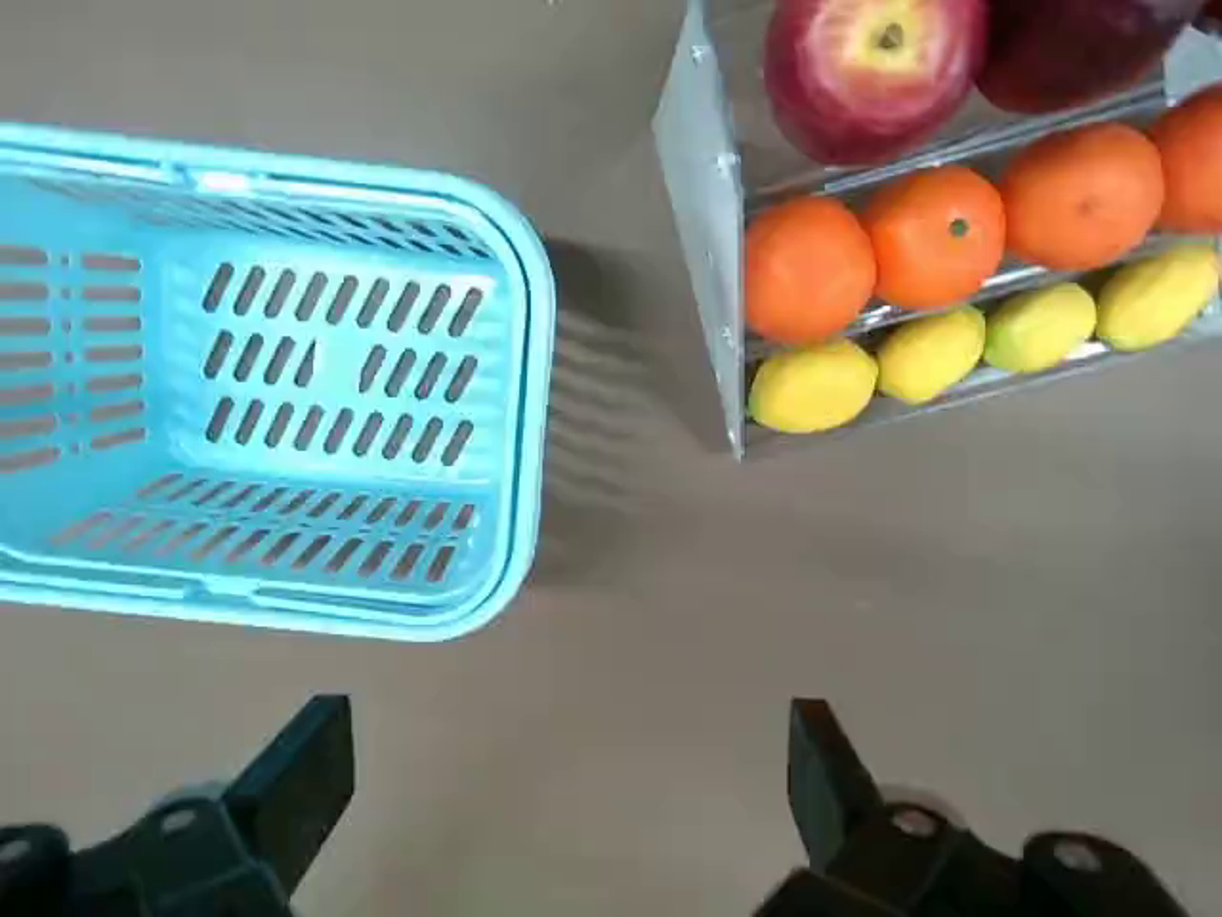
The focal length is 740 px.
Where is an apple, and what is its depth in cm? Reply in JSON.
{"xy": [863, 75], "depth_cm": 26.1}
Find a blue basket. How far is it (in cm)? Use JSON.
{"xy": [277, 362], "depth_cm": 53.2}
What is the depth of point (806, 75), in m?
0.27
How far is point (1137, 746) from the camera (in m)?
0.61
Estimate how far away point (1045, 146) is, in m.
0.37
